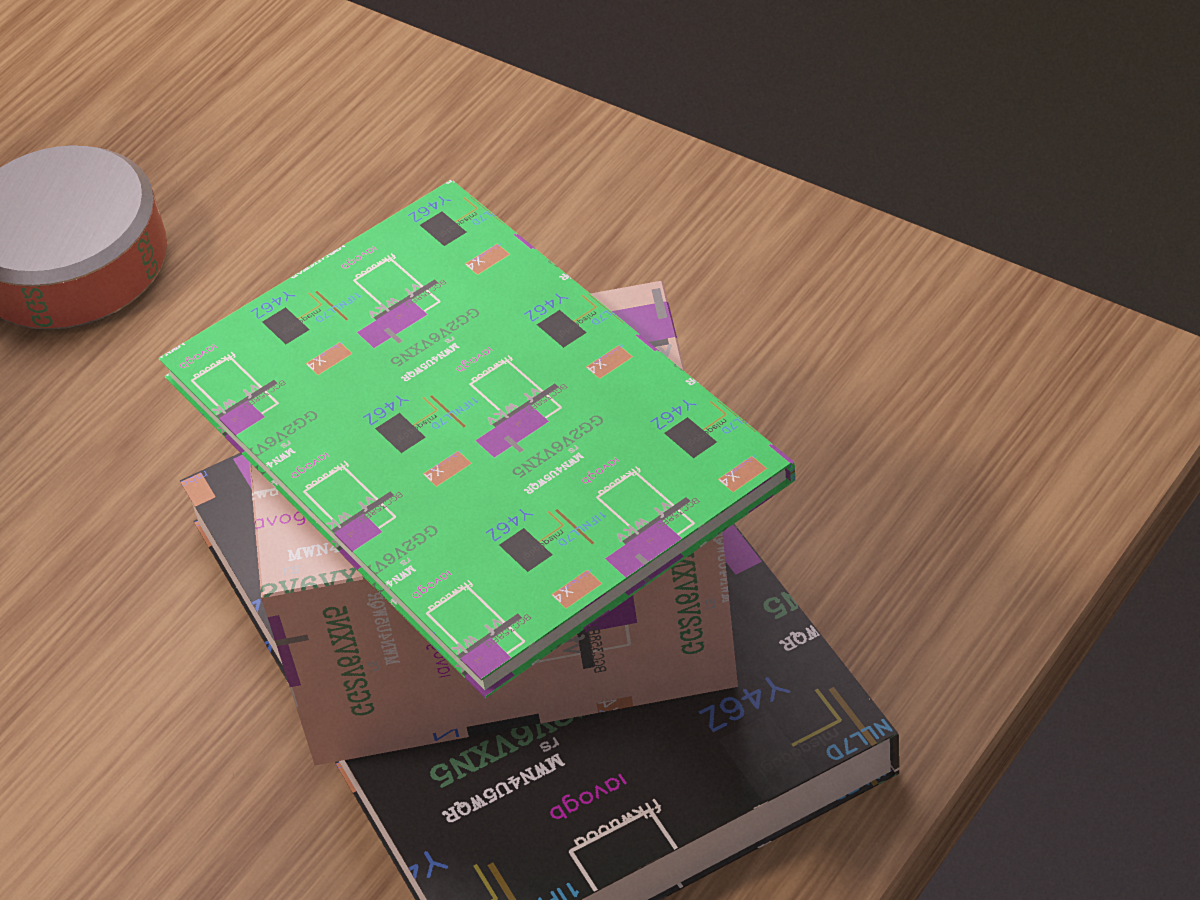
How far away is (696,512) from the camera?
83.8cm

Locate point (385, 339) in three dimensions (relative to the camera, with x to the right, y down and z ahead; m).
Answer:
(-0.074, -0.038, 0.902)

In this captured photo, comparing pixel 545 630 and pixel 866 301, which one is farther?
pixel 866 301

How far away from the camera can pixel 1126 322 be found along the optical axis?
1.055 m

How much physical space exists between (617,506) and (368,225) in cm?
33.3

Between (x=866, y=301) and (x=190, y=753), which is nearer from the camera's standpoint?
(x=190, y=753)

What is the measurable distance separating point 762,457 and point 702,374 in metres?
0.212

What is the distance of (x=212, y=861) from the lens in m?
0.928

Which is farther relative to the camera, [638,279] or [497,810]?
[638,279]

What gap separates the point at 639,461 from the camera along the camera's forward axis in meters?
0.854

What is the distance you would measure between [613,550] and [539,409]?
0.221 ft

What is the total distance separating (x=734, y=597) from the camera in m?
0.950

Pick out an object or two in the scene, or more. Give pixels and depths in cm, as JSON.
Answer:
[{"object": "book", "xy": [475, 432], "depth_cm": 87.0}]

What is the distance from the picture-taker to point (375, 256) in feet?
3.051

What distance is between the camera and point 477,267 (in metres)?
0.921

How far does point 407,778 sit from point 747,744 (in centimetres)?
11.9

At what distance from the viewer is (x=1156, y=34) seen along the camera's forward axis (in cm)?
206.9

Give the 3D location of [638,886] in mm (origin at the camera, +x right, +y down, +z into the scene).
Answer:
(13, 149, 890)
